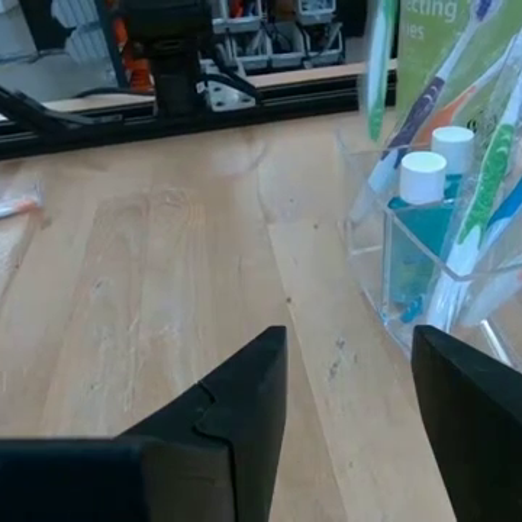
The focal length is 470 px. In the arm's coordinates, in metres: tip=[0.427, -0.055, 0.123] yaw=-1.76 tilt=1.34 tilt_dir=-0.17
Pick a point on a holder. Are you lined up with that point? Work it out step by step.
Holder: at (461, 248)
Going straight down, the gripper lands: below the image
Error right in the image ≈ 0.065 m
Error up in the image ≈ 0.119 m
Image right, in the arm's axes = (cos(yaw), sin(yaw)) = (cos(-1.76), sin(-1.76)) = (-0.188, -0.982)
Image up, in the arm's axes = (-sin(yaw), cos(yaw)) = (0.982, -0.188)
Move = error right · image right + error up · image up = 0.065 · (-0.188, -0.982) + 0.119 · (0.982, -0.188) = (0.105, -0.086) m
Target = tip + move = (0.427, -0.055) + (0.105, -0.086) = (0.532, -0.141) m
Length of the move = √(0.105² + (-0.086)²) = 0.136 m
Lined up (within 0.02 m)? 0.136 ≥ 0.02, so no
